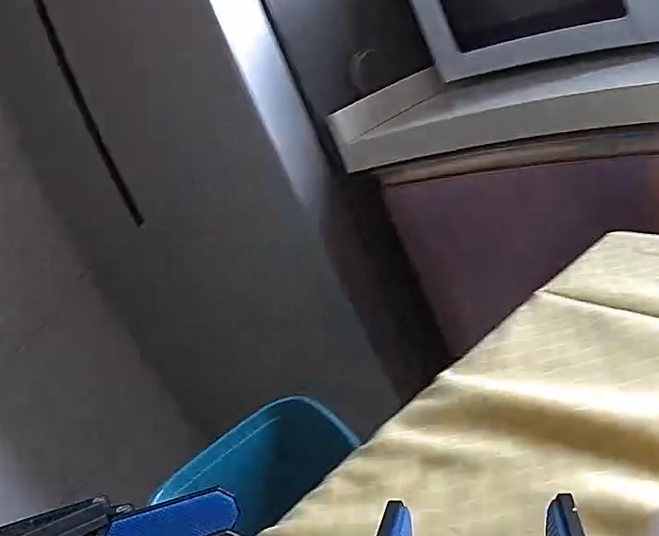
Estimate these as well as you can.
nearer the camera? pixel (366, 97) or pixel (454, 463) pixel (454, 463)
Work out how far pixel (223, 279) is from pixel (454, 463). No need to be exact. 0.78 m
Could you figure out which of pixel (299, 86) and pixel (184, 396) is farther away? pixel (184, 396)
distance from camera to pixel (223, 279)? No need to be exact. 0.99 m
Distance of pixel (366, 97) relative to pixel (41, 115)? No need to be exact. 0.82 m
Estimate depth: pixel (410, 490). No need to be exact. 0.26 m
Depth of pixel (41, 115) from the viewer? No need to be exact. 1.16 m
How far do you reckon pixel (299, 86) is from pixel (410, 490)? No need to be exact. 0.61 m
